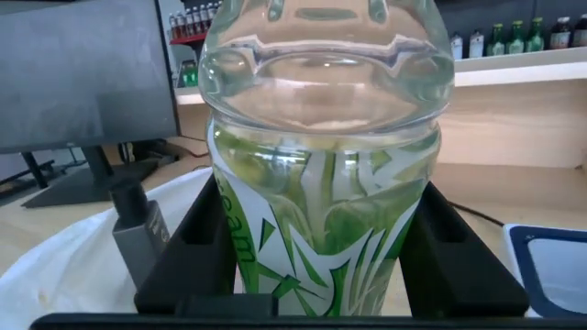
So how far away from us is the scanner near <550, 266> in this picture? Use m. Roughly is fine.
Looks like 0.20 meters.

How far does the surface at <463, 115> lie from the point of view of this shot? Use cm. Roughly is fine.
About 46 centimeters.

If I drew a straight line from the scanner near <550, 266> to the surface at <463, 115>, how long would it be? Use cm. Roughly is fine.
It comes to 31 centimeters.

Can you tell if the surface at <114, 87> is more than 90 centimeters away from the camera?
Nope

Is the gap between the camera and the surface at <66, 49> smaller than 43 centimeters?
Nope

